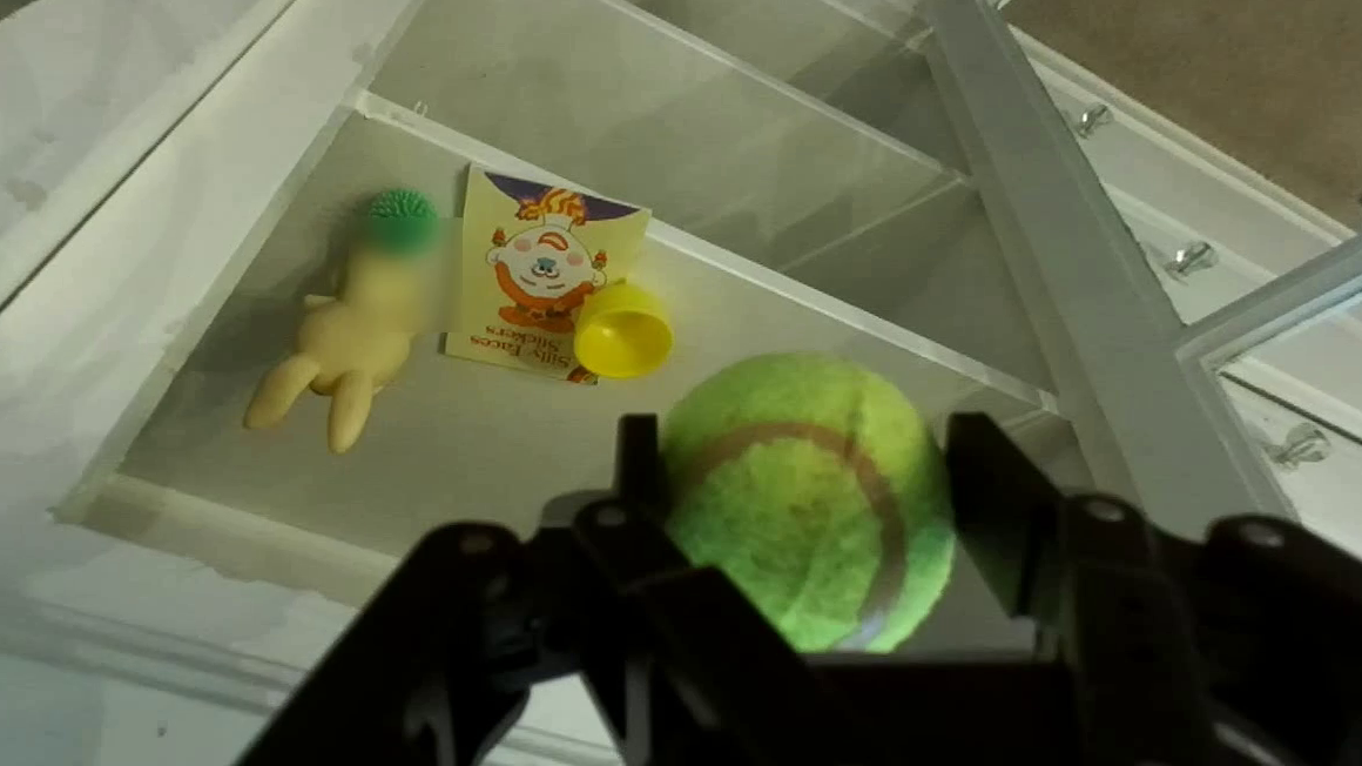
(1) Which is farther away in this picture, the yellow cup or the fuzzy yellow-green tennis ball at (x=800, y=450)?
Solution: yellow cup
(2) Estimate the green spiky ball at (x=403, y=215)'s real width, not how big it looks in the image. Use inches.
Solution: 1.5
(3) I'd like the distance from the camera to the green spiky ball at (x=403, y=215). Use inches.
Solution: 18.3
